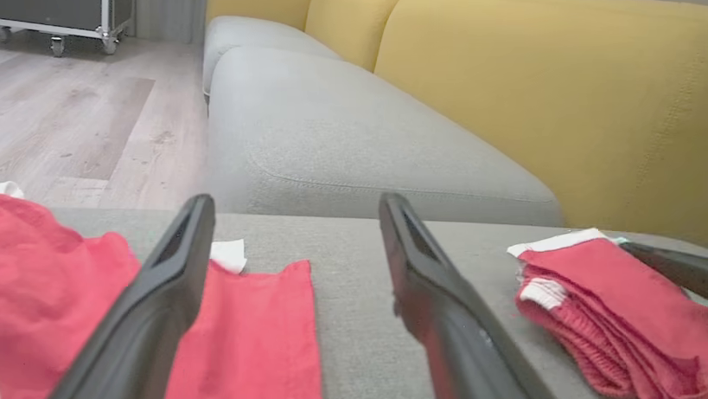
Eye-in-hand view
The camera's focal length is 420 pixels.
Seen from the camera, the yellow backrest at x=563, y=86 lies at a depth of 84.1 cm.
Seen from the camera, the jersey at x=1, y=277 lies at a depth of 18.0 cm.
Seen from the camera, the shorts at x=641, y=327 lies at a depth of 27.0 cm.
